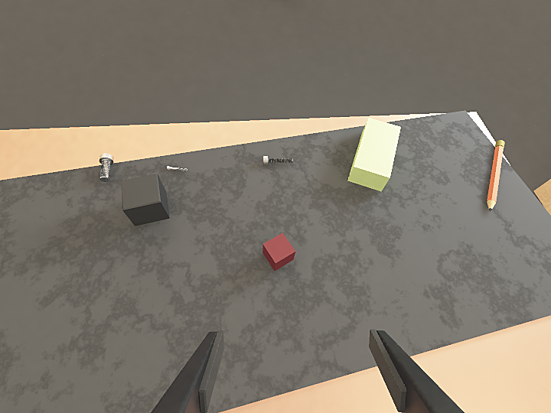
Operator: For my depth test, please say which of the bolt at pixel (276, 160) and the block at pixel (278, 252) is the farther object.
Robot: It's the bolt.
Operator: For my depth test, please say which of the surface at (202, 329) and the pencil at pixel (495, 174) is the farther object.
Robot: It's the pencil at pixel (495, 174).
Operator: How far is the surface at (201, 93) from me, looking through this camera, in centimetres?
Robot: 175.8 cm, roughly.
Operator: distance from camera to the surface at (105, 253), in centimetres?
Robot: Estimated at 31.0 cm.
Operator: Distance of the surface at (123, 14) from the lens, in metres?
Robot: Looks like 2.162 m.
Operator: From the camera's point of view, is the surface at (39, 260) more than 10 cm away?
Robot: Yes.
